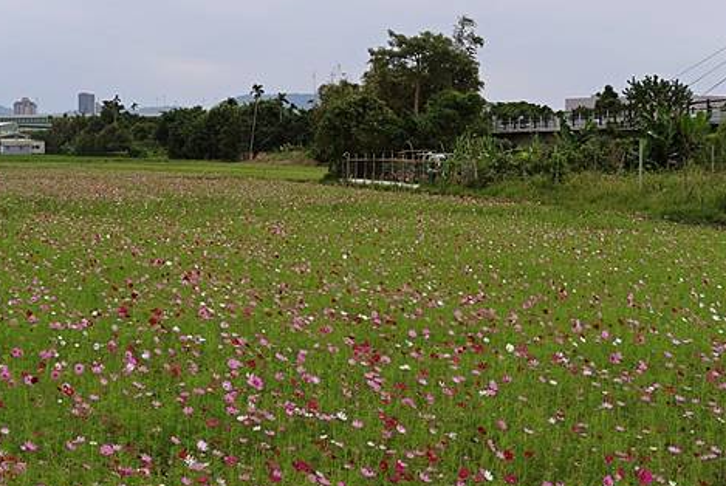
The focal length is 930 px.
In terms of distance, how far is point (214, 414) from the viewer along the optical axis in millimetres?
4610

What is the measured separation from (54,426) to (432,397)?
6.44 feet

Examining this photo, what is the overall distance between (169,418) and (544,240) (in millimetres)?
9966

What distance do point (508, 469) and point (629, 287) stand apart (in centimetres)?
580

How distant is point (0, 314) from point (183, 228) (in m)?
7.86

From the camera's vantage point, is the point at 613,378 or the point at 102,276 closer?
the point at 613,378

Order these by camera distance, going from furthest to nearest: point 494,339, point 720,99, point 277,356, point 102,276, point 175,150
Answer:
point 175,150, point 720,99, point 102,276, point 494,339, point 277,356

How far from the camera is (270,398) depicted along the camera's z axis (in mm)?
4931

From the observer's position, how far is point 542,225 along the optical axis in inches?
659

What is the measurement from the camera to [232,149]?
67.0 meters

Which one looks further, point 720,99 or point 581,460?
point 720,99

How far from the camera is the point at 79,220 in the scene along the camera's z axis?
1353 centimetres

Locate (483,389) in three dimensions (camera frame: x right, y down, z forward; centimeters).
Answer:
(69, 84, 533)

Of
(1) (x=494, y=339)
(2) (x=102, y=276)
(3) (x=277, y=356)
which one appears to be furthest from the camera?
(2) (x=102, y=276)

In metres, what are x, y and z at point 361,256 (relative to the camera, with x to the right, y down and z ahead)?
(-0.02, 0.16, 11.35)

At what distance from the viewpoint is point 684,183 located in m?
20.7

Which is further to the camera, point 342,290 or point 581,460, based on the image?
point 342,290

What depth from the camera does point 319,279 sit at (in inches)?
365

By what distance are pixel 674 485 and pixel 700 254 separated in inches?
354

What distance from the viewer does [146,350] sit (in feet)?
18.8

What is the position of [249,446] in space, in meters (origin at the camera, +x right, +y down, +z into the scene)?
(-0.51, 0.92, 4.22)

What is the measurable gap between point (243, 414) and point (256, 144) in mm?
63863

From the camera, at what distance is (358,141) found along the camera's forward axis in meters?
38.0
